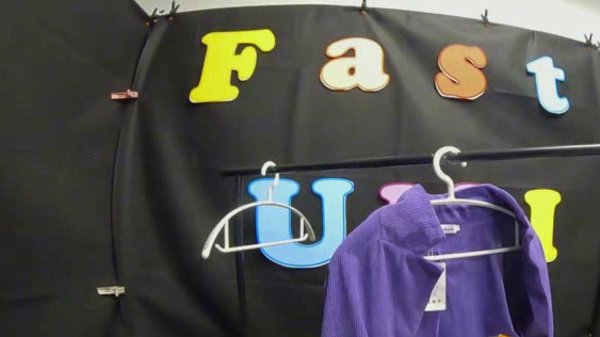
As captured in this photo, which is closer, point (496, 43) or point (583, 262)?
point (583, 262)

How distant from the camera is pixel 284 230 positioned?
106.4 centimetres

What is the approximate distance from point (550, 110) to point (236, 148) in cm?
118.4

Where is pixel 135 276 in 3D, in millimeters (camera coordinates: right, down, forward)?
(-639, 423, 1105)

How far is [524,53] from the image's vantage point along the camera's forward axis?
3.620 ft

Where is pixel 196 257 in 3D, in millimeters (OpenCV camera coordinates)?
(-374, 333, 1114)

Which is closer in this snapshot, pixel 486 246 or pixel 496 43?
pixel 486 246

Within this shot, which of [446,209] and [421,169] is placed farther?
[421,169]

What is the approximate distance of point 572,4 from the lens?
1.34 m

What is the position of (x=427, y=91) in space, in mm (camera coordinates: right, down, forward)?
(438, -317, 1115)

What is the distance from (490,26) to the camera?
1.15 m

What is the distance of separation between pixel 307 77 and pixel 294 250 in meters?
0.65

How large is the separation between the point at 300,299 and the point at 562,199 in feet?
3.36

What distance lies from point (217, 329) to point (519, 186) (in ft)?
4.05

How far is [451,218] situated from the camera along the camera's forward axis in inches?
21.64

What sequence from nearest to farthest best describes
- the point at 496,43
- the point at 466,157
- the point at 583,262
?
the point at 466,157, the point at 583,262, the point at 496,43

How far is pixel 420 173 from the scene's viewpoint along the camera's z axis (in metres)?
1.03

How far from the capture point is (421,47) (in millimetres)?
1153

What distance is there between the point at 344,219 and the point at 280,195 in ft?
0.72

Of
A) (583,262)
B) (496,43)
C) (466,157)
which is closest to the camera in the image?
(466,157)

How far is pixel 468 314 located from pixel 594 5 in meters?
2.24

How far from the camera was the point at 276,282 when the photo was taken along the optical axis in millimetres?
1052

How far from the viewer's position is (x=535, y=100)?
41.76 inches
